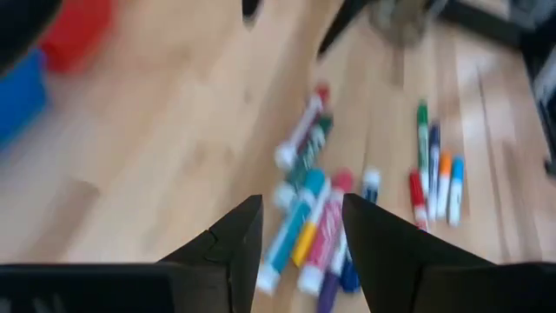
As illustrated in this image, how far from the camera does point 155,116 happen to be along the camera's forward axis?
0.911 ft

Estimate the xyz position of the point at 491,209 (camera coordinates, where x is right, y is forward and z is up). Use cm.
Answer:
(24.4, 32.2, -5.8)

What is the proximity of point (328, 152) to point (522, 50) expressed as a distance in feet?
1.542

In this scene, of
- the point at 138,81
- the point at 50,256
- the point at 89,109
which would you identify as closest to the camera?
the point at 50,256

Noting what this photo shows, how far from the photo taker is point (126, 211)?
231 millimetres

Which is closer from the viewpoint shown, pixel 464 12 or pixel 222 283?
pixel 222 283

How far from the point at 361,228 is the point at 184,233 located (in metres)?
0.184

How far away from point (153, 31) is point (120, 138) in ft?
0.489

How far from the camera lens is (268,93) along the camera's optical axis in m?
0.325

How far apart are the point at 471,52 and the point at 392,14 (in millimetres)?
161

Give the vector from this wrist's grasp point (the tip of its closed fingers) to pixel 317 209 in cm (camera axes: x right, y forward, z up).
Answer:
(2.4, 14.8, -2.7)

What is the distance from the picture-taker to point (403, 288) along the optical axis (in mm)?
66

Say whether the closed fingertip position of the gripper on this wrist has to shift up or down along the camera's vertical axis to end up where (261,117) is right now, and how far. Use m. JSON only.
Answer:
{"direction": "up", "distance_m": 0.064}

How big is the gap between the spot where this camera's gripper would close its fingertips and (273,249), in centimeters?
13.3

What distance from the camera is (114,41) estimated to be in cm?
30.9

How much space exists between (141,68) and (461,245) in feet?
1.268

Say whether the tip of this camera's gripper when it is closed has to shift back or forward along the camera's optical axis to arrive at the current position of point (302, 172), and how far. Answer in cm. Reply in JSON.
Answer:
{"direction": "forward", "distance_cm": 15.7}

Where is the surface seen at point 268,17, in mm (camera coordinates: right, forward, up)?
(-16, 390, 196)

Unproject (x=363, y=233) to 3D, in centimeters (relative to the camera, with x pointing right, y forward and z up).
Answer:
(2.6, 8.6, -2.3)

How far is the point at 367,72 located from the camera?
0.383 m

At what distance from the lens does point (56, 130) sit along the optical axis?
0.814ft

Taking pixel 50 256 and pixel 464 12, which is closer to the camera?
pixel 50 256

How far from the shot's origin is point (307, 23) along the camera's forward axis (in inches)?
15.91

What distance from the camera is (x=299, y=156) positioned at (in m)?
0.277

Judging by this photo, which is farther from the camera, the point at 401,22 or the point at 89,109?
the point at 401,22

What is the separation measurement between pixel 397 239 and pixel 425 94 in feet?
1.250

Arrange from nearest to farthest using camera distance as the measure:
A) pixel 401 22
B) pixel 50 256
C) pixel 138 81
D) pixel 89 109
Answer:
pixel 50 256, pixel 89 109, pixel 138 81, pixel 401 22
